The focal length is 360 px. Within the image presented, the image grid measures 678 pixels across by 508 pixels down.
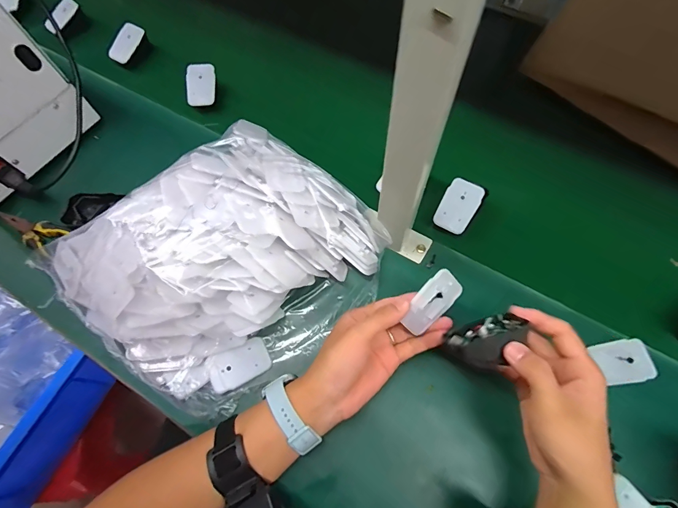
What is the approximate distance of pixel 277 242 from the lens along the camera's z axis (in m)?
0.407

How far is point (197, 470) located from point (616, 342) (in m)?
0.468

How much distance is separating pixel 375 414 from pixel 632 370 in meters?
0.286

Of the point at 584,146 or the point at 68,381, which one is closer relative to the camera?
the point at 68,381

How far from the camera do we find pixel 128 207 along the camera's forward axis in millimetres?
395

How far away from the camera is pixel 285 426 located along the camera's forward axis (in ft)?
1.099

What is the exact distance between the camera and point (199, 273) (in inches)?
14.59

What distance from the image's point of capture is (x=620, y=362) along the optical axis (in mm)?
397

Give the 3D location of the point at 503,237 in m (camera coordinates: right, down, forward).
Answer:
(0.329, -0.034, 0.718)

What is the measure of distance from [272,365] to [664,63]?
2.490 ft

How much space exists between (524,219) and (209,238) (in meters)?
0.591

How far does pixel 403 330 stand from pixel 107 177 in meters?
0.491

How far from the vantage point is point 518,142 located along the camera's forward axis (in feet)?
2.275

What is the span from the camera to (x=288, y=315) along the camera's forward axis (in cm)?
43.8

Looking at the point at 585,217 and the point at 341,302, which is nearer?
the point at 341,302

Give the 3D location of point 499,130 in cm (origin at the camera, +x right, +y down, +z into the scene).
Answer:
(31.5, -24.3, 70.6)

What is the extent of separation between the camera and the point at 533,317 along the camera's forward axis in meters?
0.320

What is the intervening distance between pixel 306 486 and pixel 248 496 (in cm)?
7.1

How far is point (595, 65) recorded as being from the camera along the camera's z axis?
2.039 feet

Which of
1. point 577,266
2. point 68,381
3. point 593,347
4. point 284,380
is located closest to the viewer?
point 284,380

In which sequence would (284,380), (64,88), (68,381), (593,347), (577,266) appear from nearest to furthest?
(284,380) < (593,347) < (64,88) < (68,381) < (577,266)

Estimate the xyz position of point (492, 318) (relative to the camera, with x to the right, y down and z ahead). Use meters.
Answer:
(0.144, 0.061, 0.338)

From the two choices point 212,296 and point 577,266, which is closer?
point 212,296
